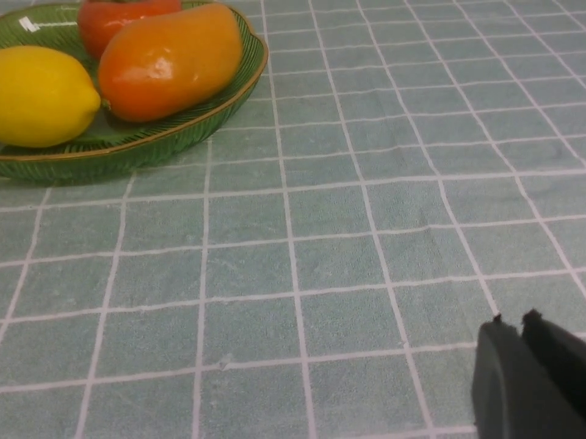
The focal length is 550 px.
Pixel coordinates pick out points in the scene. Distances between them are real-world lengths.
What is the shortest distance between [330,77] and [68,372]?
0.297 meters

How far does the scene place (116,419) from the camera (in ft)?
0.758

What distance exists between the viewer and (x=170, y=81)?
1.197 ft

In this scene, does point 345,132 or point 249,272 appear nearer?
point 249,272

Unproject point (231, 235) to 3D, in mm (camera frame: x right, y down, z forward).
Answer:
(-35, 9, 312)

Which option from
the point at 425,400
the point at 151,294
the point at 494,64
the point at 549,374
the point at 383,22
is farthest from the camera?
the point at 383,22

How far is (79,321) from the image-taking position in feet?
0.888

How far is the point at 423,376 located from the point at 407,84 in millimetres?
260

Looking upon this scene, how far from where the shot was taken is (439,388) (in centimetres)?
23.6

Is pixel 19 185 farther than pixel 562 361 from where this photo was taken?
Yes

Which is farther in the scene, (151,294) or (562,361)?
(151,294)

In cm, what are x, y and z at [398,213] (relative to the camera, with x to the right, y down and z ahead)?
(6.1, -0.4, 32.0)

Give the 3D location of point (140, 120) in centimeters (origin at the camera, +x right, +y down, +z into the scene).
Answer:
(-10.3, -6.7, 38.0)

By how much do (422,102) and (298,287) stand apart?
0.200 m

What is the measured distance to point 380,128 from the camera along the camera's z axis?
38.6 cm

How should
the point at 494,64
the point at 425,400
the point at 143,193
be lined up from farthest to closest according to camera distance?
1. the point at 494,64
2. the point at 143,193
3. the point at 425,400

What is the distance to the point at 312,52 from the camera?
18.75 inches

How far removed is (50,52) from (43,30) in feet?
0.425

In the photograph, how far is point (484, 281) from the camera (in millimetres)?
279

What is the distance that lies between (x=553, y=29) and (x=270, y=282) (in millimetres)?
379

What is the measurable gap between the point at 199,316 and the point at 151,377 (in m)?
0.037

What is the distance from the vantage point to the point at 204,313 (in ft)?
0.888

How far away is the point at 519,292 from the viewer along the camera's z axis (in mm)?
272
